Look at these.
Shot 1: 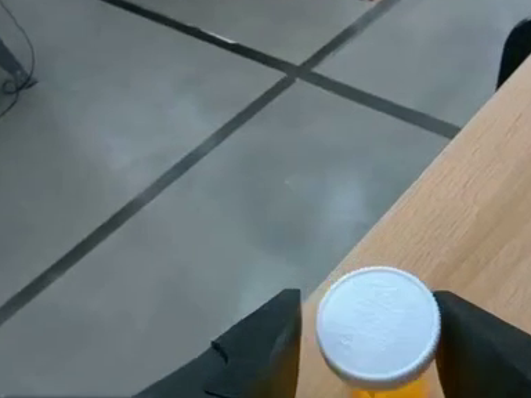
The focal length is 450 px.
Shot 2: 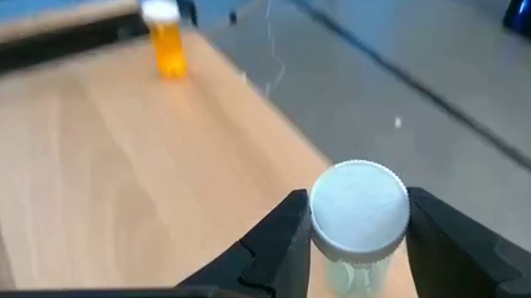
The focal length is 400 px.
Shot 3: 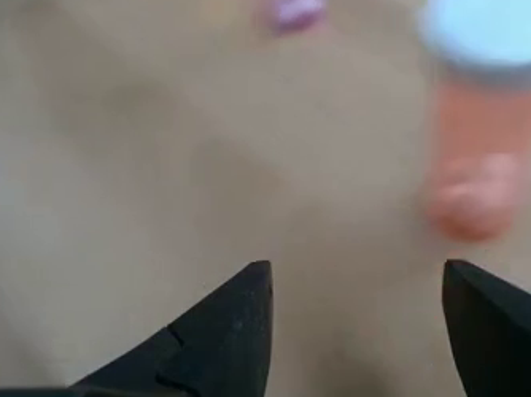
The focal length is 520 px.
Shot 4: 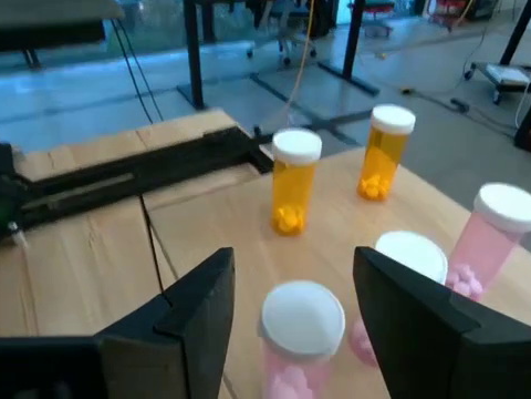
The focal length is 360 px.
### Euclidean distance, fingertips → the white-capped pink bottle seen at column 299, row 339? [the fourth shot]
0.9 inches

